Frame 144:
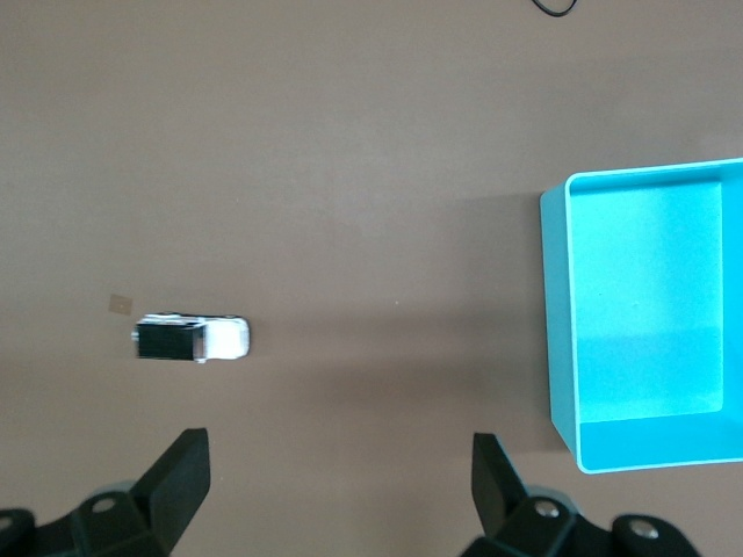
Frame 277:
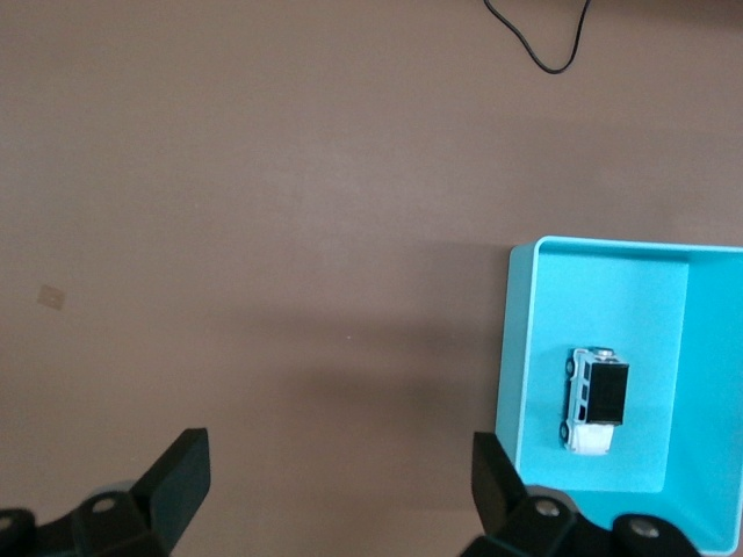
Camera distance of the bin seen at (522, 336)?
462 mm
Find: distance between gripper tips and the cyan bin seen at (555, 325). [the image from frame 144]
432 mm
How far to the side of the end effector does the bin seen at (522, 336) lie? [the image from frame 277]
Right 167 mm
